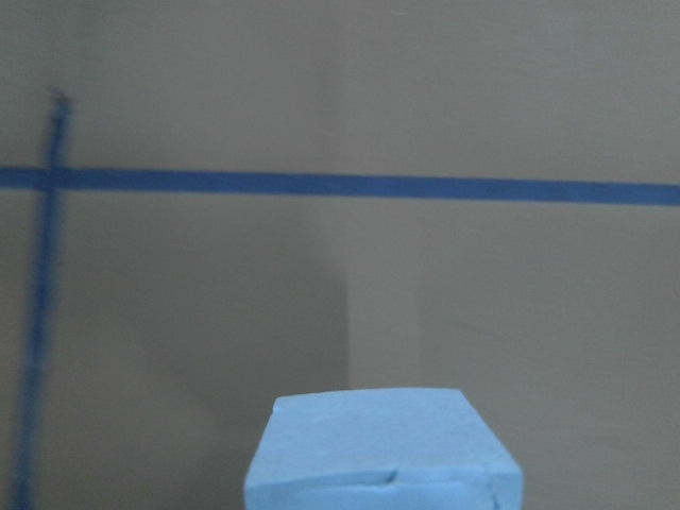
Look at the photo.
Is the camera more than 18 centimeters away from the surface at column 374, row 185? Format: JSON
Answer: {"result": true}
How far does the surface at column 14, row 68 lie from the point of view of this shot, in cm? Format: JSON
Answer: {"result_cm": 22.6}
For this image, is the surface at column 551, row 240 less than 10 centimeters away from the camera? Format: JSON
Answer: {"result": false}
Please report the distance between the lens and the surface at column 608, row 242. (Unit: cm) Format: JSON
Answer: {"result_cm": 22.7}
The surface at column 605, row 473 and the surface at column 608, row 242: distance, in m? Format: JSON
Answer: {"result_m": 0.106}
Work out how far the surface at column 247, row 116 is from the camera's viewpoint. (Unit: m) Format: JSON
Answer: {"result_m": 0.226}
